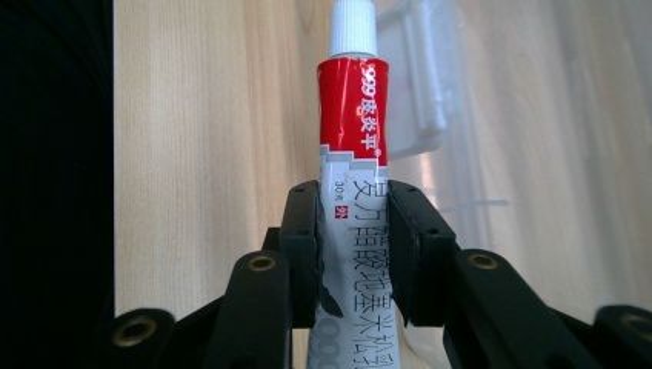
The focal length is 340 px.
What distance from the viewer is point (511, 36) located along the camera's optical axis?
25.3 centimetres

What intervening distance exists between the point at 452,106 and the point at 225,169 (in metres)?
0.139

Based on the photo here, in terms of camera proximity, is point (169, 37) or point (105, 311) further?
point (169, 37)

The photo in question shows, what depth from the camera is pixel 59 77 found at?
206 mm

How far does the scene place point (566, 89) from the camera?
251mm

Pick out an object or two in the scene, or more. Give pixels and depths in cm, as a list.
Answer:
- tube (354, 122): 9.4 cm

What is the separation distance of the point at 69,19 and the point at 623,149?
0.398 metres

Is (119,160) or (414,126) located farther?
(119,160)

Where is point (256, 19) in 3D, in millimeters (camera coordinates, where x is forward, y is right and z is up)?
(227, -47, 113)

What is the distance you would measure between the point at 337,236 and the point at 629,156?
0.903ft

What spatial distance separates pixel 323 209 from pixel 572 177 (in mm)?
230

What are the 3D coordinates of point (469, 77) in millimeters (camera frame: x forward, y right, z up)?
(242, 105, 78)

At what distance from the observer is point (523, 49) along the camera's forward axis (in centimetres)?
25.2

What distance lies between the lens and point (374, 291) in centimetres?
9.3

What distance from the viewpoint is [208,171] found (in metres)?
0.206

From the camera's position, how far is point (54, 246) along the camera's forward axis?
189mm

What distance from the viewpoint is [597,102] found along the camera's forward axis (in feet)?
0.831

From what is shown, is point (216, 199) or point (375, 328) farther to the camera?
point (216, 199)
